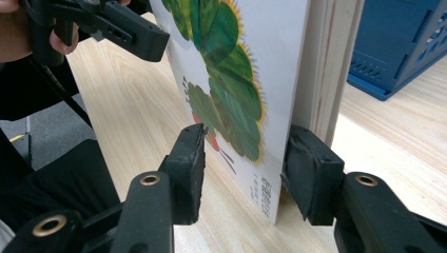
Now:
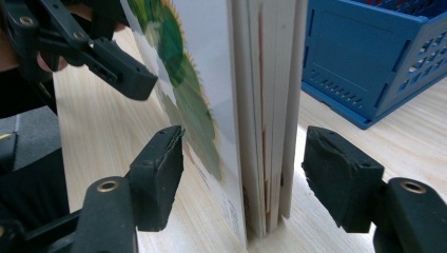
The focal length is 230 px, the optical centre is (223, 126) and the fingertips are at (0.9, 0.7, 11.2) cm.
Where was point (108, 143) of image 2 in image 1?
[139, 132]
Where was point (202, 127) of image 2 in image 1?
[243, 111]
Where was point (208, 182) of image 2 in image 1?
[235, 166]
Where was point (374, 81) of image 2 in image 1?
[394, 53]
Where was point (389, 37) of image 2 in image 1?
[410, 9]
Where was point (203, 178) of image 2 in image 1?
[230, 163]
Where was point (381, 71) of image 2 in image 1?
[400, 43]
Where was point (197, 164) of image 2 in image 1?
[224, 150]
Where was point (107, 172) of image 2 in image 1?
[144, 158]
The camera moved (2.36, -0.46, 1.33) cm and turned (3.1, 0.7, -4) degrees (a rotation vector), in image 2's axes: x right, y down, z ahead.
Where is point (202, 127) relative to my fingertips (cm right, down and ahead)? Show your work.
Same point in image 1: (243, 111)
Lens distortion: small
Without the rotation = (243, 111) rotated by (-3.1, -0.7, 4) degrees = (241, 125)
Shift in x = 241 - 202 = 39 px
Pixels from centre = 241 - 223 = 18 px
Depth = (focal length × move right - pixels from centre × move ahead) / shift = (230 × 2.36 - 18 × 1.33) / 39 = (542.8 - 23.94) / 39 = 518.86 / 39 = 13.3 cm
Right of the camera = (x - centre x) × depth / focal length = (202 - 223) × 13.3 / 230 = -1.2 cm
Down from the camera = (y - centre y) × depth / focal length = (127 - 126) × 13.3 / 230 = 0.1 cm
From the fingertips = (right, down, depth) - fingertips = (-1.2, 0.1, 13.3) - (0.9, 0.7, 11.2) = (-2.1, -0.6, 2.1) cm
Is that point where the fingertips would close? no
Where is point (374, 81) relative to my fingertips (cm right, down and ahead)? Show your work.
Same point in image 1: (394, 53)
Lens distortion: small
Without the rotation = (394, 53) rotated by (-3.1, -0.7, 4) degrees = (391, 79)
Shift in x = 391 - 374 = 17 px
Pixels from centre = 391 - 223 = 168 px
Depth = (focal length × move right - pixels from centre × move ahead) / shift = (230 × 2.36 - 168 × 1.33) / 17 = (542.8 - 223.44) / 17 = 319.36 / 17 = 18.8 cm
Right of the camera ≈ 12.5 cm
Down from the camera ≈ -3.7 cm
From the fingertips = (right, down, depth) - fingertips = (12.5, -3.7, 18.8) - (0.9, 0.7, 11.2) = (11.6, -4.4, 7.6) cm
Is that point where the fingertips would close? no
